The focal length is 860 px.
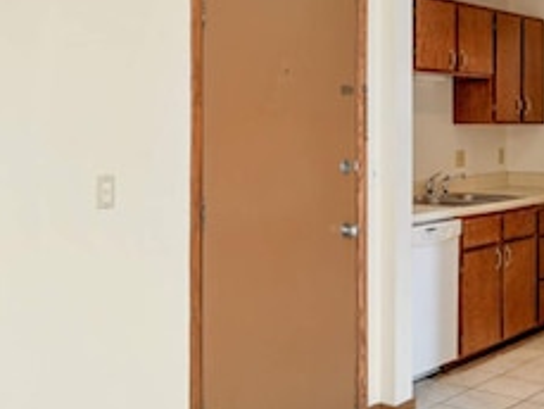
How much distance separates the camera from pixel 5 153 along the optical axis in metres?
2.75

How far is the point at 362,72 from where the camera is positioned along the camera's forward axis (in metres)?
3.95

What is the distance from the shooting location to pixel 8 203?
2.77m

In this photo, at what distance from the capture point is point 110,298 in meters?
3.07

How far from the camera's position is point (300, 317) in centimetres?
378

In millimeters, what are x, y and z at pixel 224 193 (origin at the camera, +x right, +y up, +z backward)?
(-177, 48, -3428)

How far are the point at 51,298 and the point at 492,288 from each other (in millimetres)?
2962

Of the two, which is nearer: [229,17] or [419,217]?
[229,17]

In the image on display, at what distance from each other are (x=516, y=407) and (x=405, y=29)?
6.34 feet

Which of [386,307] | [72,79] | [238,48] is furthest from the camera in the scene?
[386,307]

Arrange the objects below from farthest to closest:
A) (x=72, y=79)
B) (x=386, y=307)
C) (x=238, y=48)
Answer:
(x=386, y=307) → (x=238, y=48) → (x=72, y=79)

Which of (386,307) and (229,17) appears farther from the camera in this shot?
(386,307)

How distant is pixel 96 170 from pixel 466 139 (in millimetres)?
3550

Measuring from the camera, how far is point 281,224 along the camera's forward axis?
3.66 m

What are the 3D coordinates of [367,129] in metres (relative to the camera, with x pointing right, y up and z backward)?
(0.45, 0.35, -4.00)

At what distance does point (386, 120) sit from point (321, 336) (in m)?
1.03

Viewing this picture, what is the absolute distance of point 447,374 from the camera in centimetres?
484

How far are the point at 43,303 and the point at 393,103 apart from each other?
1.89 m

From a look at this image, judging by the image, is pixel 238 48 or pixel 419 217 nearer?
pixel 238 48

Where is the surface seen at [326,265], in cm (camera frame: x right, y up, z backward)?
(25, -26, -388)

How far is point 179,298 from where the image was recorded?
3.29 metres

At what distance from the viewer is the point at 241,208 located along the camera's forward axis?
11.5 feet

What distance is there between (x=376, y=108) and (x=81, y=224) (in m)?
1.62
